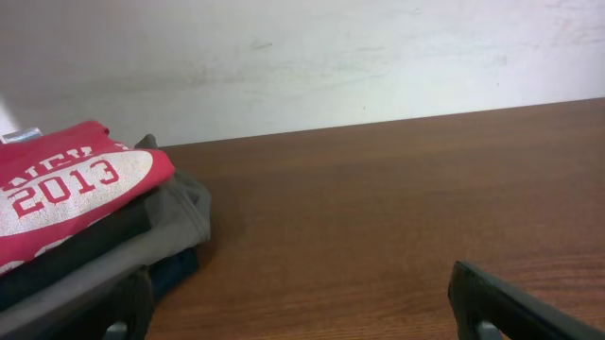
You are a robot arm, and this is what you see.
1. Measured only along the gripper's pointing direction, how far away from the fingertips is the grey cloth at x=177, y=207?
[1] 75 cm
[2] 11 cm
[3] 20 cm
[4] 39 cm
3
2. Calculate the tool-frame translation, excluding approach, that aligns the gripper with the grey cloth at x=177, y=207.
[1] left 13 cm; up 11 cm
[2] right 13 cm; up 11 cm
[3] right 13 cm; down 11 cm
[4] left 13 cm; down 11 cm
4
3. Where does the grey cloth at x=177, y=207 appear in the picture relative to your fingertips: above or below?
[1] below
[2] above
2
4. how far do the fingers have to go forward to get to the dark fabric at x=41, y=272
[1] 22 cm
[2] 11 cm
2
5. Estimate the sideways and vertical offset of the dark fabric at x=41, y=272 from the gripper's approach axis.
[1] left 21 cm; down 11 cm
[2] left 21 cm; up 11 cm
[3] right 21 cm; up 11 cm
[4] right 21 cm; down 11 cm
1
